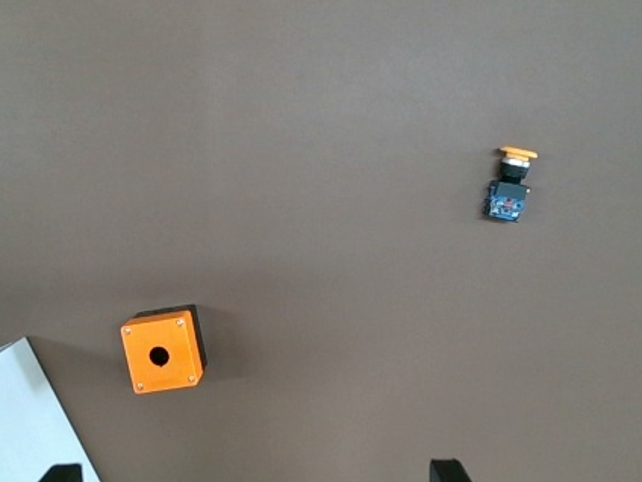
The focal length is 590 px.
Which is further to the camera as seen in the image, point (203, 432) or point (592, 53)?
point (203, 432)

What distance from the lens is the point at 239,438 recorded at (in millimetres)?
703

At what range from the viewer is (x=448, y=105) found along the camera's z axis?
65.1 cm

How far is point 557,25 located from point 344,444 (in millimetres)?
531

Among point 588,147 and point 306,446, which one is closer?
point 588,147

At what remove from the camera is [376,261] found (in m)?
0.67

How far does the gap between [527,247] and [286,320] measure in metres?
0.29

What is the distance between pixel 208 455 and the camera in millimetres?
705

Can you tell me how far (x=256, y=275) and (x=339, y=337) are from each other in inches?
4.79

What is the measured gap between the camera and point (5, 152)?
653 millimetres

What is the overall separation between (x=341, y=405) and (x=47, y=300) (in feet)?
1.22

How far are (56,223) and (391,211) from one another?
0.39 m

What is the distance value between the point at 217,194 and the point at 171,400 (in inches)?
10.05

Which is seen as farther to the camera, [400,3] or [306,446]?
[306,446]

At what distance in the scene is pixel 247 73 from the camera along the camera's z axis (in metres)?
0.64

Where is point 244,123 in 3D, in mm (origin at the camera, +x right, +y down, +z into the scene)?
(-85, -130, 652)

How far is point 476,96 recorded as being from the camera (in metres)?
0.65

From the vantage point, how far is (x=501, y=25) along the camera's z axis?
64.0cm

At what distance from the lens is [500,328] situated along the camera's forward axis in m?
0.69

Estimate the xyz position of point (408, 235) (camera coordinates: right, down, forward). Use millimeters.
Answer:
(98, -6, 670)

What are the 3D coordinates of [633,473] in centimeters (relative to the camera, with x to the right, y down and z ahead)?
(37.9, 28.2, 71.3)
